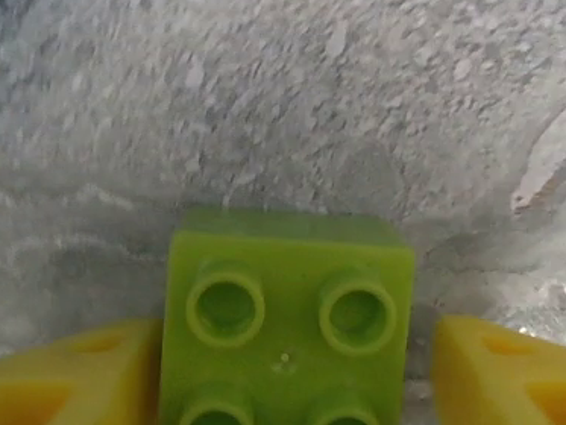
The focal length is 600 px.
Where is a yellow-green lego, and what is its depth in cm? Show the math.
Location: (286, 333)
Opposite edges: (164, 337), (404, 353)
Size in the image = sqrt((404 - 164)^2 + (353 - 337)^2) = 241 px
Real size: about 3.1 cm
Distance from the camera = focal length * real size / size in the image = 600 * 3.1 / 241 = 7.7 cm
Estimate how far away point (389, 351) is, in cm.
7.6
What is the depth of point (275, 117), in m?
0.094
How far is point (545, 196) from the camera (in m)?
0.097
